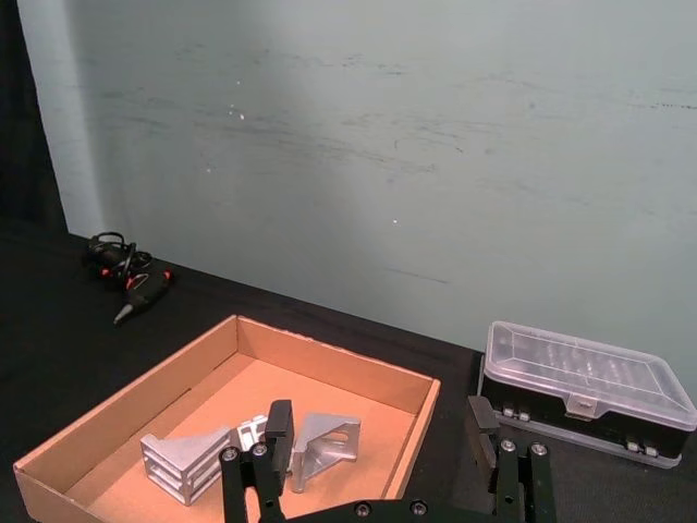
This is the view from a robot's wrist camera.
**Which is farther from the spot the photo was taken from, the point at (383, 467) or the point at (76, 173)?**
The point at (76, 173).

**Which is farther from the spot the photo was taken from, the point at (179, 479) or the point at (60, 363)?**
The point at (60, 363).

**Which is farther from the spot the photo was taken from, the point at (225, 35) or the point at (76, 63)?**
The point at (76, 63).

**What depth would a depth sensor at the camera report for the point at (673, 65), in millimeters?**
523mm.

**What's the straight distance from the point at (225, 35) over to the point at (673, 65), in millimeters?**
682mm.

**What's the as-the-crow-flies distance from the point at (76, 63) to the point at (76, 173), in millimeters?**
254mm.

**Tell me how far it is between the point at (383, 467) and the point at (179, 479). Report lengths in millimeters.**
139mm.

